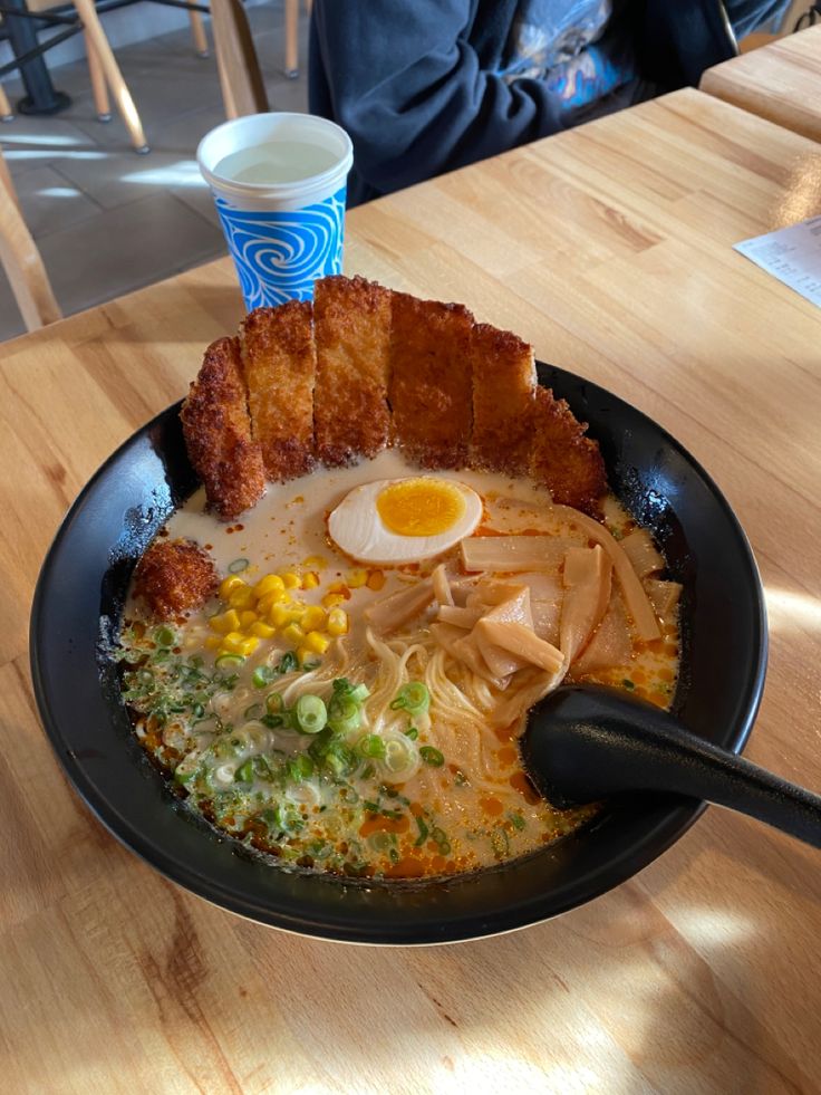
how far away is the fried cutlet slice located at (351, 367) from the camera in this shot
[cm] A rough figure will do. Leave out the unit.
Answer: 51
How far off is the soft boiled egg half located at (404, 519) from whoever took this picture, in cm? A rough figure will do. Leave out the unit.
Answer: 50
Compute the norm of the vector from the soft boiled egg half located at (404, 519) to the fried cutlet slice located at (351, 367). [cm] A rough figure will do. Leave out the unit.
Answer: 6
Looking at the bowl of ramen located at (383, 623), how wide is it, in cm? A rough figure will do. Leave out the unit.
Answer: 22
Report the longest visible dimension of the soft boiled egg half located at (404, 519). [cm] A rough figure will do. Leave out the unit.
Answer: 6
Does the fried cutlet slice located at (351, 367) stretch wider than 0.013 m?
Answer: Yes.
